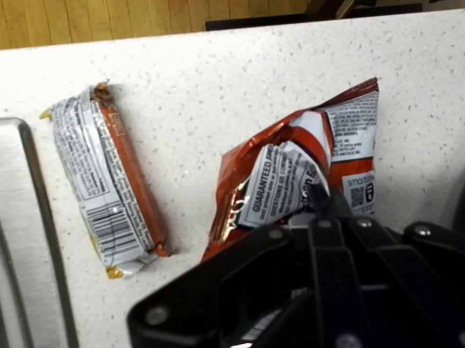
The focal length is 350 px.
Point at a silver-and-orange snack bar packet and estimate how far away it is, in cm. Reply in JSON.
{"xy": [107, 183], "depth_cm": 21.0}
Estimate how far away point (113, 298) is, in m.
0.248
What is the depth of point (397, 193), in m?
0.248
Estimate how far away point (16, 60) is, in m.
0.223
